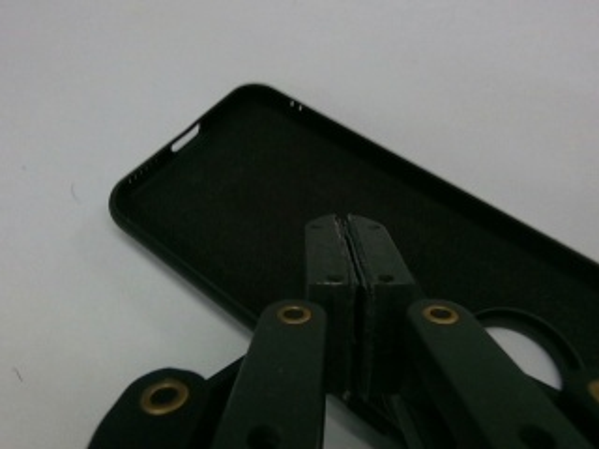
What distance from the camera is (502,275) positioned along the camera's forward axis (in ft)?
0.424

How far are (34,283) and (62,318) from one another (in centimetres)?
1.7

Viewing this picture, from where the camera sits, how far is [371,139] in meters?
0.159

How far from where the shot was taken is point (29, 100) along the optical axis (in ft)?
0.549

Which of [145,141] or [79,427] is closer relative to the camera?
[79,427]

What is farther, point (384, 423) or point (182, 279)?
point (182, 279)

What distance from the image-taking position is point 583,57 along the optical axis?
0.614 ft

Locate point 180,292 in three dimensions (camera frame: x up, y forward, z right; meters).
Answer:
(-0.021, 0.126, -0.037)

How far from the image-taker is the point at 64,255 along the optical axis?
13.2 centimetres

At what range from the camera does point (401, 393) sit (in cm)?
7.2

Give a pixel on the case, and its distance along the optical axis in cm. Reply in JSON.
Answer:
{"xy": [266, 188], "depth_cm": 14.5}

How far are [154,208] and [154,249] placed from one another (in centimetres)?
1.7

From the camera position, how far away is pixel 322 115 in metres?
0.158

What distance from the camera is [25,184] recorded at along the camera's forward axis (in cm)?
14.6

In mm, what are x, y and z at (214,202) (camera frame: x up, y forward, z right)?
(7, 142, -29)

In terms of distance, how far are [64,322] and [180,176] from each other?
60 millimetres

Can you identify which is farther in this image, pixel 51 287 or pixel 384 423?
pixel 51 287

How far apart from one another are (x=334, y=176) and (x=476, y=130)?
2.52 inches
